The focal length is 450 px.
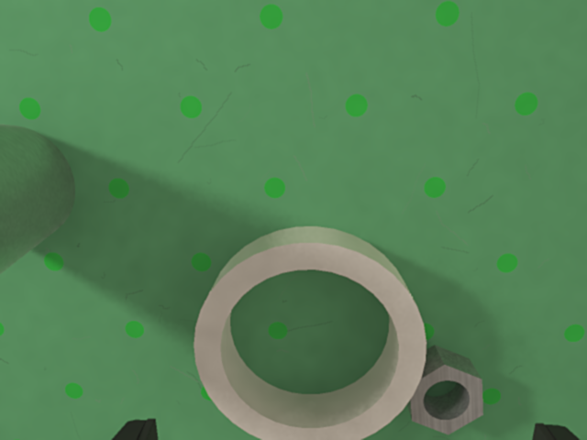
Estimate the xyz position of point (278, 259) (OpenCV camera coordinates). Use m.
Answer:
(-0.006, 0.016, 0.182)

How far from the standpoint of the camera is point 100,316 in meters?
0.218

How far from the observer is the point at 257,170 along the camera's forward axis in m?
0.197

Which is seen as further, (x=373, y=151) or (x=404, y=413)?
(x=404, y=413)

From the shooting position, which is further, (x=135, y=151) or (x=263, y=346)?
(x=263, y=346)

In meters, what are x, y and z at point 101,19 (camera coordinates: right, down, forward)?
(-0.078, -0.081, 0.183)

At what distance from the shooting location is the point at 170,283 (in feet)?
0.696

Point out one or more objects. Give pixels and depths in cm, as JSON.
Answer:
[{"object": "nut", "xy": [452, 402], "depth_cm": 21.5}]

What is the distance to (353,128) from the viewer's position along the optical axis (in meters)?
0.191

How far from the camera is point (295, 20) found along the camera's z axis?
0.181 metres

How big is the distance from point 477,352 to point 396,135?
112 millimetres

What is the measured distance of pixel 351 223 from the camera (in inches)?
7.93

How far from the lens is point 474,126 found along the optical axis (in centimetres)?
18.9

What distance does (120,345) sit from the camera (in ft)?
0.727

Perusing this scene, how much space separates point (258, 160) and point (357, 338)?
97 millimetres

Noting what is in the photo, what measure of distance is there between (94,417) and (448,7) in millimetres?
254

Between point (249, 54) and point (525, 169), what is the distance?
0.126m
